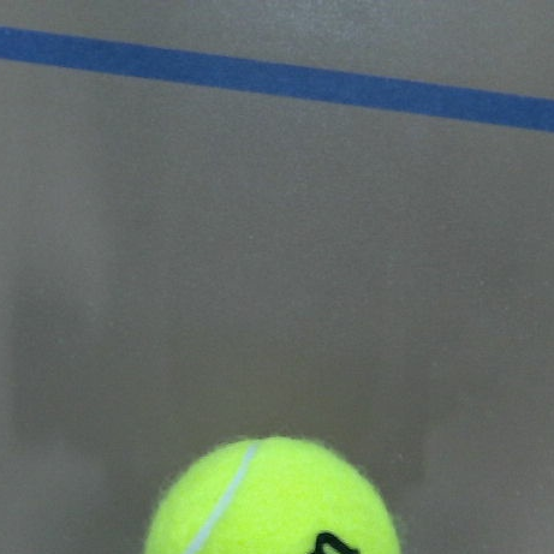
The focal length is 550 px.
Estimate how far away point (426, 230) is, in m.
0.18
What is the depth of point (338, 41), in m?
0.18
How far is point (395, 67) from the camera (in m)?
0.18
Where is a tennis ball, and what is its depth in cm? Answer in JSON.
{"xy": [263, 507], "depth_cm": 12.9}
